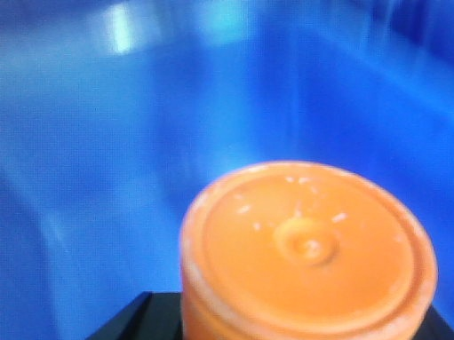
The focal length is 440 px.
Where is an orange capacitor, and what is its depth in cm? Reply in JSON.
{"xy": [306, 267], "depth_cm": 8.0}
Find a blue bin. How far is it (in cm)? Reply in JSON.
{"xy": [125, 133], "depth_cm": 39.4}
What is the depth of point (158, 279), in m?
0.373
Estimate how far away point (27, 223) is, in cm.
35.6
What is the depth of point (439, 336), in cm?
8.5
